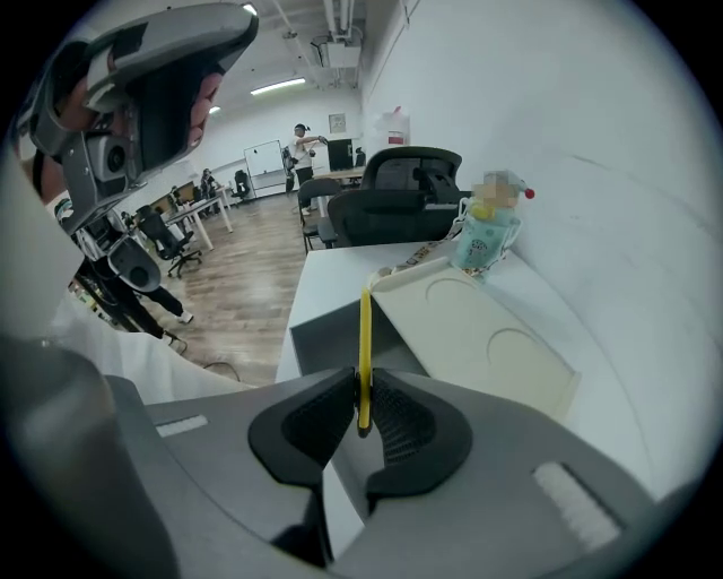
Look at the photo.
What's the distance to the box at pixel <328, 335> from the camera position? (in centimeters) 23.1 centimeters
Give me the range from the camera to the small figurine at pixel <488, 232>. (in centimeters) 21.9 centimeters
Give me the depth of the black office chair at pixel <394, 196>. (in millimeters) 357 millimeters
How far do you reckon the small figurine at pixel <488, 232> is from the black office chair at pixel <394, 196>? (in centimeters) 21.8 centimeters
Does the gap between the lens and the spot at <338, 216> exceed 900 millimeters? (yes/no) no
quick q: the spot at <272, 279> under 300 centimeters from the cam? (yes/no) yes
